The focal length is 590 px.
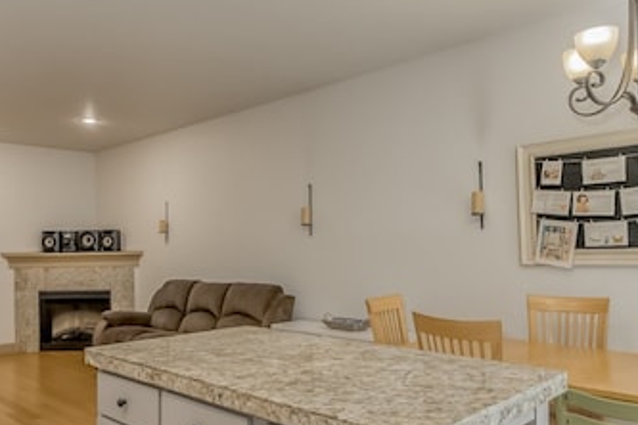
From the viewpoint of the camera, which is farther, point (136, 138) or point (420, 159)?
point (136, 138)

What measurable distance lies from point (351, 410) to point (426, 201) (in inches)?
124

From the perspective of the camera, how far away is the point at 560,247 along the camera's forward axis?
3.76 metres

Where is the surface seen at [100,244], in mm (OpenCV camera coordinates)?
(-2823, 413, 7356)

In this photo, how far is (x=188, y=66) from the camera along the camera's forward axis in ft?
14.6

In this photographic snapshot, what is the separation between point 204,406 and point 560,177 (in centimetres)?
287

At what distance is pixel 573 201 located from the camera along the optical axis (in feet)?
12.2

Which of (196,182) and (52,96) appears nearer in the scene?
(52,96)

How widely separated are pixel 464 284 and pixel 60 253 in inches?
203

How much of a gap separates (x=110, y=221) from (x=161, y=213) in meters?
1.23

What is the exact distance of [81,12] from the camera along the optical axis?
338cm

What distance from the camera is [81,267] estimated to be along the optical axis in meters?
7.20

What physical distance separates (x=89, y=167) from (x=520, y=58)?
5.97 meters

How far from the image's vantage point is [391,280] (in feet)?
15.1

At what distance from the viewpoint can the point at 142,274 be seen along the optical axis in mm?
7239

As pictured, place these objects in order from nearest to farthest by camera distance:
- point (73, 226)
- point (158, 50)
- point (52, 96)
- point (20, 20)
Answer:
point (20, 20)
point (158, 50)
point (52, 96)
point (73, 226)

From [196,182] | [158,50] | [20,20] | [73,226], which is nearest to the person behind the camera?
[20,20]

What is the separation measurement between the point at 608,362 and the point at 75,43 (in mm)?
3604

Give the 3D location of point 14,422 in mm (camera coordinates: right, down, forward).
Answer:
(-2294, 1579, 4170)

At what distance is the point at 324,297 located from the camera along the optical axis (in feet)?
16.7

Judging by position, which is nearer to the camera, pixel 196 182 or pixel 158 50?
pixel 158 50

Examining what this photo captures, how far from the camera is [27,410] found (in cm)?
448

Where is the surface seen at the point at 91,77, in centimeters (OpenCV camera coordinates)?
(-183, -107, 462)
